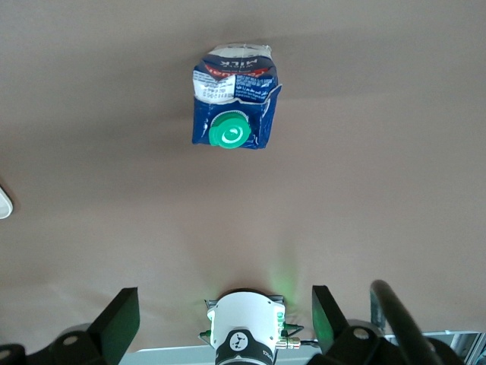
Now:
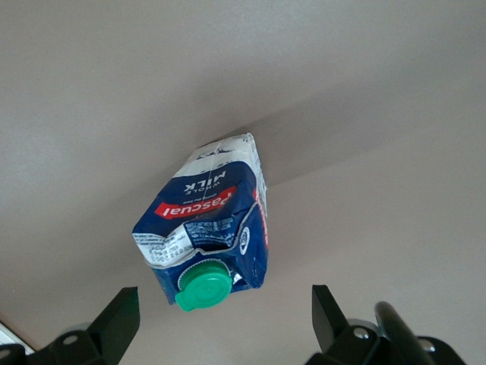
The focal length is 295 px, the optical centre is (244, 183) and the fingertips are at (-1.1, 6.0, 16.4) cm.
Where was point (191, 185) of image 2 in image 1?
[226, 62]
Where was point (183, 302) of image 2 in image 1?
[214, 135]
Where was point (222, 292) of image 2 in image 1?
[241, 137]
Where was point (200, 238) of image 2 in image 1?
[242, 90]
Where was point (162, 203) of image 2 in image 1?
[206, 65]
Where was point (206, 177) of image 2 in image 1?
[239, 60]
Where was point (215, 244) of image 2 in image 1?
[251, 98]
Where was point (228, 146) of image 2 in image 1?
[255, 47]
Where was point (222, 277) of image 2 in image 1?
[246, 126]
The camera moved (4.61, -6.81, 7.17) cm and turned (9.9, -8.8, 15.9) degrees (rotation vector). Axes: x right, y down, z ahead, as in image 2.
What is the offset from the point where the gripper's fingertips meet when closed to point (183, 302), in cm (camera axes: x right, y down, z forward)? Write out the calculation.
In image 1: (214, 135)
Lens distortion: small
Without the rotation = (214, 135) rotated by (-9.9, 8.8, -15.9) degrees = (254, 190)
Disparity in y = 190 - 302 = -112 px
Pixels from centre = 190 - 183 = 7 px
Depth = (focal length * move down - pixels from centre * move ahead) / disparity = (295 * (-6.81) - 7 * 7.17) / (-112) = (-2008.95 - 50.19) / (-112) = -2059.14 / (-112) = 18.4 cm
Right of the camera = (x - centre x) * depth / focal length = (183 - 244) * 18.4 / 295 = -3.8 cm
Down from the camera = (y - centre y) * depth / focal length = (302 - 183) * 18.4 / 295 = 7.4 cm
From the fingertips = (right, down, depth) - fingertips = (-3.8, 7.4, 18.4) - (-1.1, 6.0, 16.4) = (-2.7, 1.4, 2.0) cm
Between the fingers? no
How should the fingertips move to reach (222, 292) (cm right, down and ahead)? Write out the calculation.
In image 1: (241, 137)
Lens distortion: small
Without the rotation = (241, 137) rotated by (-9.9, 8.8, -15.9) degrees = (280, 184)
Disparity in y = 184 - 292 = -108 px
Pixels from centre = 184 - 183 = 1 px
Depth = (focal length * move down - pixels from centre * move ahead) / disparity = (295 * (-6.81) - 1 * 7.17) / (-108) = (-2008.95 - 7.17) / (-108) = -2016.12 / (-108) = 18.7 cm
Right of the camera = (x - centre x) * depth / focal length = (222 - 244) * 18.7 / 295 = -1.4 cm
Down from the camera = (y - centre y) * depth / focal length = (292 - 183) * 18.7 / 295 = 6.9 cm
From the fingertips = (right, down, depth) - fingertips = (-1.4, 6.9, 18.7) - (-1.1, 6.0, 16.4) = (-0.3, 0.9, 2.3) cm
Between the fingers? no
